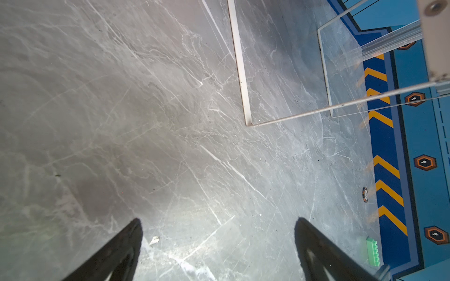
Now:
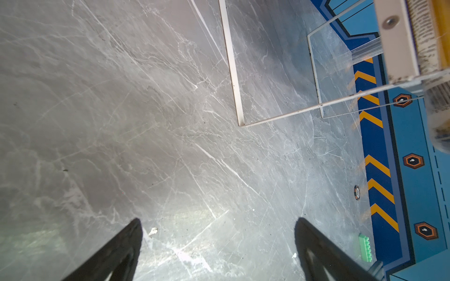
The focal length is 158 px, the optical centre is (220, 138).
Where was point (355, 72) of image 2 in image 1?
[365, 68]
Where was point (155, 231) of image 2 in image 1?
[157, 240]
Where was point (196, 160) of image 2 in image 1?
[201, 163]
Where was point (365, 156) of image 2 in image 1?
[374, 156]
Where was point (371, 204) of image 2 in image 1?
[379, 206]
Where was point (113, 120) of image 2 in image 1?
[110, 120]
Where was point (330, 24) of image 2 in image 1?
[341, 18]
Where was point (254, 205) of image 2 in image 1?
[261, 210]
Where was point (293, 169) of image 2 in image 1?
[301, 171]
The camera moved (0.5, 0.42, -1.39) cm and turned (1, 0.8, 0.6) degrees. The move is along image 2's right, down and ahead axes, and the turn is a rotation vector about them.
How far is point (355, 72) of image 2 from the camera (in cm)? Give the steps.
Same point in image 1: (365, 68)
Lens distortion: small, but non-square pixels can throw off triangulation
Estimated depth ≈ 67.6 cm
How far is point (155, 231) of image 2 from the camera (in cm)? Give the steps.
Same point in image 1: (157, 240)
Lens distortion: small, but non-square pixels can throw off triangulation
Estimated depth ≈ 15.3 cm
